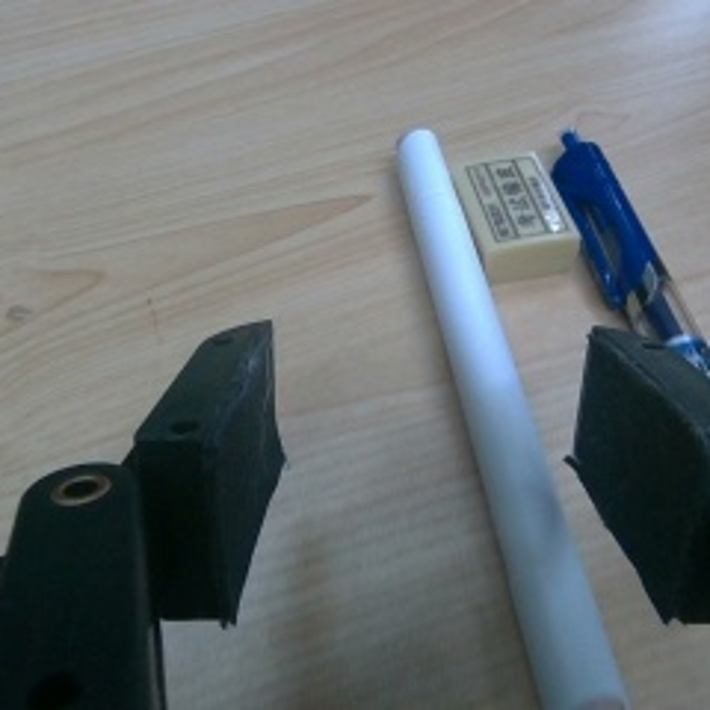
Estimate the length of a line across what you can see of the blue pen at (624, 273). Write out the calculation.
Physical size ≈ 1.4 cm
Opposite edges: (601, 286), (659, 254)
Size in the image = sqrt((659 - 601)^2 + (286 - 254)^2) = 66 px
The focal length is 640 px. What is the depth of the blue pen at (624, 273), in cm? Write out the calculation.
Depth = focal length * physical size / size in the image = 640 * 1.4 / 66 = 13.6 cm
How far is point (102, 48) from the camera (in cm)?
22.7
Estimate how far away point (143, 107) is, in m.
0.205
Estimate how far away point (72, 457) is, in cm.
13.3
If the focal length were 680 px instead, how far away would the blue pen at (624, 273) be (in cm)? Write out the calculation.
Depth = focal length * physical size / size in the image = 680 * 1.4 / 66 = 14.4 cm
